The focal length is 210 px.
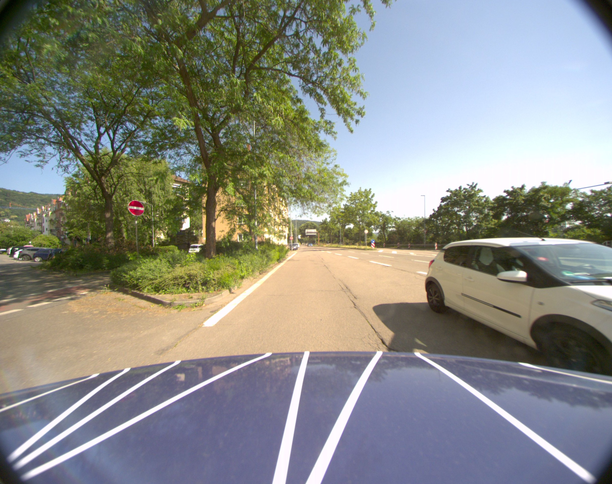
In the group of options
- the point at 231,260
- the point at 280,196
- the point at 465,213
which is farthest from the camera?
the point at 465,213

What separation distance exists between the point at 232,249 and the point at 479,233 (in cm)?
3583

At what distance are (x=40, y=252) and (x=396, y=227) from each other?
2380 inches

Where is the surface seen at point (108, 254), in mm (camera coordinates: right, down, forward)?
(-12193, 611, 13207)

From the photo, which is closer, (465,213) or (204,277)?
(204,277)

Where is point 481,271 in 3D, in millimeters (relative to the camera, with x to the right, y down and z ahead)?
(2896, 452, 3580)

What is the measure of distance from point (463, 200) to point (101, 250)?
42925 millimetres

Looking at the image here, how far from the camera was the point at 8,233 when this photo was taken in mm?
71359

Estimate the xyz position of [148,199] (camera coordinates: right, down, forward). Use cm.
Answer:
(-2775, -786, 3760)

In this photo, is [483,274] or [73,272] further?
[73,272]

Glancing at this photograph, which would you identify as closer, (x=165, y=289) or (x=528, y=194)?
(x=165, y=289)

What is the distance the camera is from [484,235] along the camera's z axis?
34.5 m

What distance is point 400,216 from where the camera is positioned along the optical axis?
197 ft

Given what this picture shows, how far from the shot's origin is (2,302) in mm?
6550

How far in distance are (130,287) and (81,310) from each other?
46.7 inches

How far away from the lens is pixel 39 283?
9.44 m

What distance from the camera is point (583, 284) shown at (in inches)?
120

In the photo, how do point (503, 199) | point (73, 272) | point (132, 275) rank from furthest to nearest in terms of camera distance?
point (503, 199)
point (73, 272)
point (132, 275)

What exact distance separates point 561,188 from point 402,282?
27.2m

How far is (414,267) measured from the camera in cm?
1238

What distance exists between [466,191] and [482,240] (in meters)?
8.47

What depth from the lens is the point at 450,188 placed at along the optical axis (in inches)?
1451

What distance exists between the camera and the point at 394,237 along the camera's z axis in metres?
58.9
